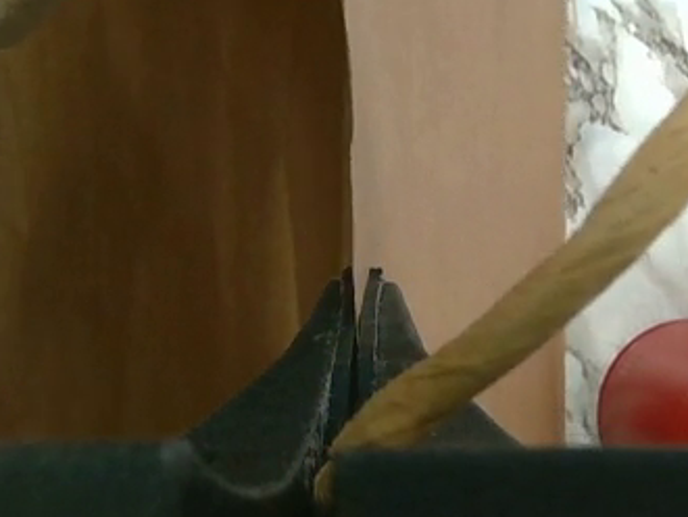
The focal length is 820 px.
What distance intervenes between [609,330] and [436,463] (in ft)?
1.44

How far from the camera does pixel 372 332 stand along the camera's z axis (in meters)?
0.12

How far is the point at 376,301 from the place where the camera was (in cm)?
13.1

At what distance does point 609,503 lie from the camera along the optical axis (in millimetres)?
32

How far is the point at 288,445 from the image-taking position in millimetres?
79

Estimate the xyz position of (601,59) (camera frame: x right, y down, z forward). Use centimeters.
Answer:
(14.6, -11.3, 44.7)

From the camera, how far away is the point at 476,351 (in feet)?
0.25

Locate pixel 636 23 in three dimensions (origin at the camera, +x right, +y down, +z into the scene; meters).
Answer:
(0.167, -0.133, 0.446)

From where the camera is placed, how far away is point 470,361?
7.7 cm

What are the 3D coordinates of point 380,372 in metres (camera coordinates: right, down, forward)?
(0.005, 0.013, 0.100)

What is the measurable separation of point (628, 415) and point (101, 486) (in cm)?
40.5

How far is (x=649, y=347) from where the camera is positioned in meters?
0.42

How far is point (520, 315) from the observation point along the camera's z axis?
0.246 ft

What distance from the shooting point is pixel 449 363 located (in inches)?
3.09
